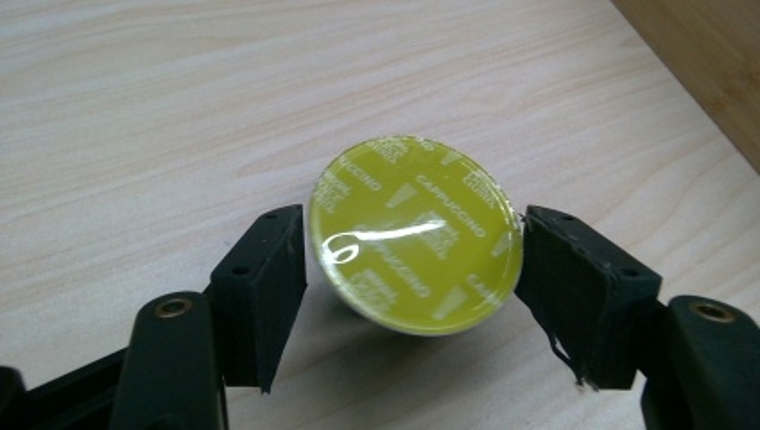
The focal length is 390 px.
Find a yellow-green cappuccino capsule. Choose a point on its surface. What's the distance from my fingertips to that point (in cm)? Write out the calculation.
Where the fingertips would meet: at (413, 241), depth ≈ 11.4 cm
Yellow-green cappuccino capsule: at (414, 224), depth ≈ 8.2 cm
Ahead = object depth - fingertip depth = 8.2 - 11.4 = -3.2 cm
Right of the fingertips ≈ -0.2 cm
Down from the fingertips ≈ -0.5 cm
Distance = √(ahead² + right² + down²) = √((-3.2)² + (-0.2)² + (-0.5)²) = 3.2 cm
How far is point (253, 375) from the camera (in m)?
0.07
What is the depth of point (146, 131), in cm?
14.1
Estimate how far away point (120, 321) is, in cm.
11.4
